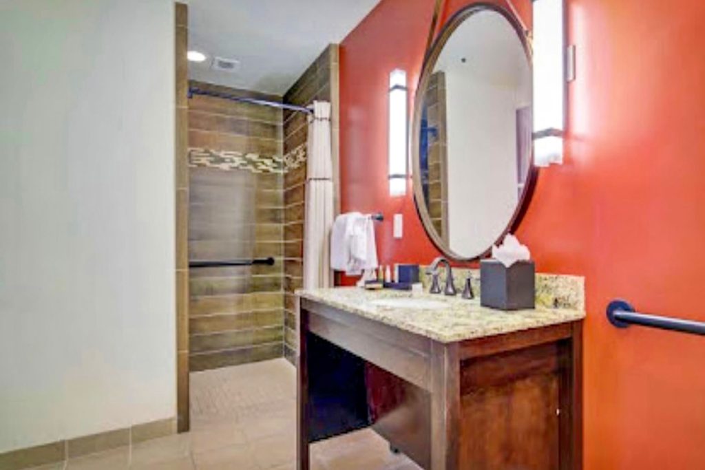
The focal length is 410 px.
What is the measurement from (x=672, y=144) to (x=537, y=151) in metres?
0.38

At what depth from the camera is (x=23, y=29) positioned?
2.04 metres

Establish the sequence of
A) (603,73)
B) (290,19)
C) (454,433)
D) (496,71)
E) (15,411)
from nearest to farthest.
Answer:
(454,433) → (603,73) → (496,71) → (15,411) → (290,19)

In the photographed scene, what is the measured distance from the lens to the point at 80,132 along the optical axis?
2.14 m

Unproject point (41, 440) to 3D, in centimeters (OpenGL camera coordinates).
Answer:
(-154, -101, -204)

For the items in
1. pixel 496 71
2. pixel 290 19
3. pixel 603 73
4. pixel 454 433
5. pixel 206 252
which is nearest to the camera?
pixel 454 433

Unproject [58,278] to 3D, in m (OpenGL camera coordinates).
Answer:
(-1.49, -0.22, -2.08)

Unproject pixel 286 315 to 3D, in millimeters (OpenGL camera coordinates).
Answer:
(-616, -747, -3820)

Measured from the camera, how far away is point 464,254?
1769mm

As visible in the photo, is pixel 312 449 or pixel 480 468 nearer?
pixel 480 468

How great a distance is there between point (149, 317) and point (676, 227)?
2.37 m

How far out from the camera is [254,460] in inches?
79.7

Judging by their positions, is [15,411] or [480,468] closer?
[480,468]

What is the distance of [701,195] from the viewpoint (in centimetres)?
104

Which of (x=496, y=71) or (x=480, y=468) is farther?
(x=496, y=71)

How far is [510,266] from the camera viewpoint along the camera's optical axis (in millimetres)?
1318

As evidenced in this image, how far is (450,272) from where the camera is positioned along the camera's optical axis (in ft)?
5.66

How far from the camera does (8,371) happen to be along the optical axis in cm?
199

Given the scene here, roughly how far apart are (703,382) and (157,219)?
240 cm

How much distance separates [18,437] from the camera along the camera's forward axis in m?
2.00

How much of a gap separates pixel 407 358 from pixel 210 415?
188cm

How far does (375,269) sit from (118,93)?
5.59ft

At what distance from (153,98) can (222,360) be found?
225 centimetres
